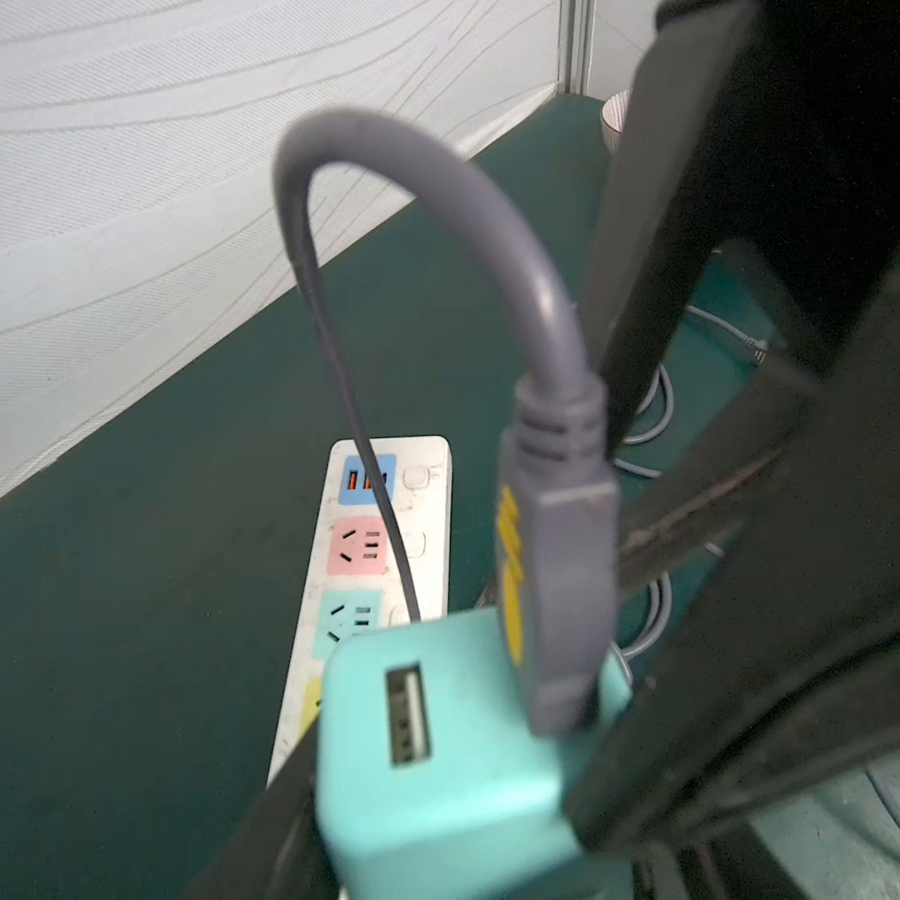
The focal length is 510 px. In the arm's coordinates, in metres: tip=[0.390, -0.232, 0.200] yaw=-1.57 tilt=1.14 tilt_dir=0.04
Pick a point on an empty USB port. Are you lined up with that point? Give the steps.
Empty USB port: at (409, 712)
Going straight down, the gripper lands at: (470, 719)
Offset right in the image ≈ -0.005 m
Offset up in the image ≈ -0.005 m
Image right, in the arm's axes = (cos(yaw), sin(yaw)) = (cos(-1.57), sin(-1.57)) = (0.001, -1.000)
Image up, in the arm's axes = (-sin(yaw), cos(yaw)) = (1.000, 0.001)
Move = offset right * image right + offset up * image up = -0.005 * (0.001, -1.000) + (-0.005) * (1.000, 0.001) = (-0.005, 0.005) m
Target = tip + move = (0.390, -0.232) + (-0.005, 0.005) = (0.385, -0.227) m
Distance to move = sqrt((-0.005)^2 + 0.005^2) = 0.007 m
Lined up (within 0.02 m)? 0.007 < 0.02, so yes
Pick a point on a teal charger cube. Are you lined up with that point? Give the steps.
Teal charger cube: at (460, 779)
Going straight down, the gripper lands at: (470, 719)
Offset right in the image ≈ 0.002 m
Offset up in the image ≈ -0.013 m
Image right, in the arm's axes = (cos(yaw), sin(yaw)) = (cos(-1.57), sin(-1.57)) = (0.001, -1.000)
Image up, in the arm's axes = (-sin(yaw), cos(yaw)) = (1.000, 0.001)
Move = offset right * image right + offset up * image up = 0.002 * (0.001, -1.000) + (-0.013) * (1.000, 0.001) = (-0.013, -0.002) m
Target = tip + move = (0.390, -0.232) + (-0.013, -0.002) = (0.377, -0.234) m
Distance to move = sqrt((-0.013)^2 + (-0.002)^2) = 0.013 m
Lined up (within 0.02 m)? 0.013 < 0.02, so yes
